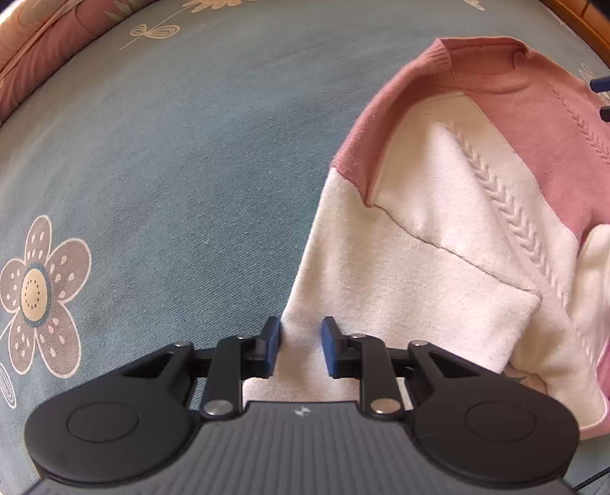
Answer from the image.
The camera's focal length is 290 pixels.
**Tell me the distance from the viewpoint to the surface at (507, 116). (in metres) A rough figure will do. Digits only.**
0.19

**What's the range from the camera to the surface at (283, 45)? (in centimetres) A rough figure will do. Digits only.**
21

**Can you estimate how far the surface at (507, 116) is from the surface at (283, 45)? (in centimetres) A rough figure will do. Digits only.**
22

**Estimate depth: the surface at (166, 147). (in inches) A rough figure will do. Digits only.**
7

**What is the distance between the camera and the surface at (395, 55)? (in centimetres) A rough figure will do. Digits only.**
21

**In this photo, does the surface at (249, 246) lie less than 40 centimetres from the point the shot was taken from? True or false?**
true

